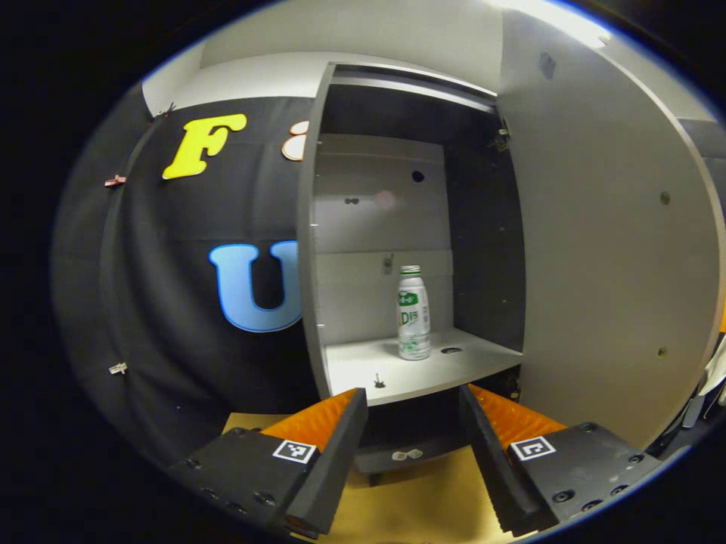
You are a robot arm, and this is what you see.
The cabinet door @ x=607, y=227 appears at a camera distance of 19.0 cm.
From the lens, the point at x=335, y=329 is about 59.8 cm away.
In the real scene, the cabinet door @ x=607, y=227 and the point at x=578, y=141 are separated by 15.8 cm, point to point.
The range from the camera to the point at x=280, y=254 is 71.7 cm.
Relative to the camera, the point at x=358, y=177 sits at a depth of 60.3 cm.
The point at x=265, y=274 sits 70.3 cm from the camera.
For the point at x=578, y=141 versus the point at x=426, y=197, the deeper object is the point at x=426, y=197.
